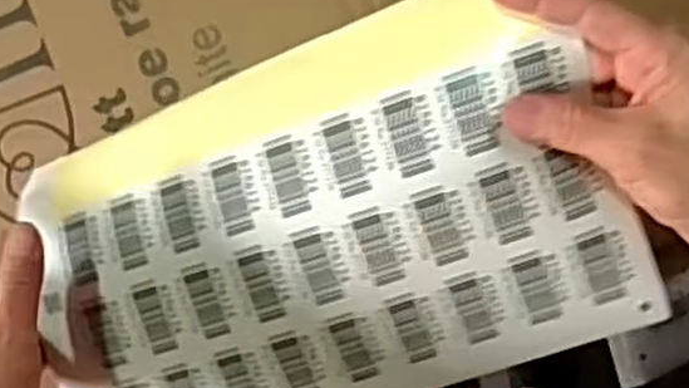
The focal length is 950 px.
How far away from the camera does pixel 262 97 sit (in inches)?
18.98

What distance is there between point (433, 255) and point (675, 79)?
127 millimetres

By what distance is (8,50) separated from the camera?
549 mm

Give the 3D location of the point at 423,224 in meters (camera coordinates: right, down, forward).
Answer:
(0.035, 0.014, 0.438)

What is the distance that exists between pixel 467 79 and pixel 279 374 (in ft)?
0.557

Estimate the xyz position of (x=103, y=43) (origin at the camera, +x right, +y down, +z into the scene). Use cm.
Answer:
(-14.0, -8.8, 54.5)

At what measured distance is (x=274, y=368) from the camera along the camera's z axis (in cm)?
46.8

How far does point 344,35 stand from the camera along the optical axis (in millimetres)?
470

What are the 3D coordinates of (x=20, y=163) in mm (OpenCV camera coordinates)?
(-187, -18, 536)

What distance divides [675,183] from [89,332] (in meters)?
0.288

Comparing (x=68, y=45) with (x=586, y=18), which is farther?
(x=68, y=45)

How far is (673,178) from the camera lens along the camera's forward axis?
0.385m

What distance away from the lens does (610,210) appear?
1.430ft

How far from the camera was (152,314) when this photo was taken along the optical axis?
0.473m

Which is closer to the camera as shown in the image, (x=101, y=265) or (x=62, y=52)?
(x=101, y=265)

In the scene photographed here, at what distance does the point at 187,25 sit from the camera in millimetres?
548

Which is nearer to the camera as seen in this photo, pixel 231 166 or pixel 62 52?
pixel 231 166

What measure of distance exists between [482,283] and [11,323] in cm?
21.7

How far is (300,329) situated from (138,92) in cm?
17.7

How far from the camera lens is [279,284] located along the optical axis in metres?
0.456

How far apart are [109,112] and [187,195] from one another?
0.104 metres

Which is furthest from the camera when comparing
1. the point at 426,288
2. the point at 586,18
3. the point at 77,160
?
the point at 77,160

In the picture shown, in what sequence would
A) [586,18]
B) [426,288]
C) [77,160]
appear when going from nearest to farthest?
[586,18]
[426,288]
[77,160]
